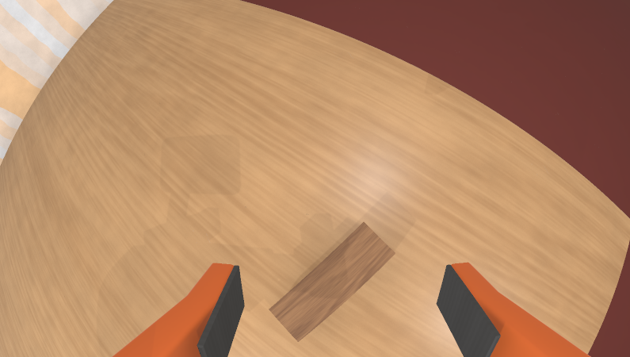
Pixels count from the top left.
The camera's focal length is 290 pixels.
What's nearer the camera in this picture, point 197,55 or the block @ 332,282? The block @ 332,282 is nearer the lens.
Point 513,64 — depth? Its depth is about 125.3 cm.
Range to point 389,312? Roughly 21.0 cm.
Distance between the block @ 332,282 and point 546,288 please It's about 20.0 cm.
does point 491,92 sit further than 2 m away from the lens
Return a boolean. false
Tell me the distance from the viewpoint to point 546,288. Around 18.7 cm.
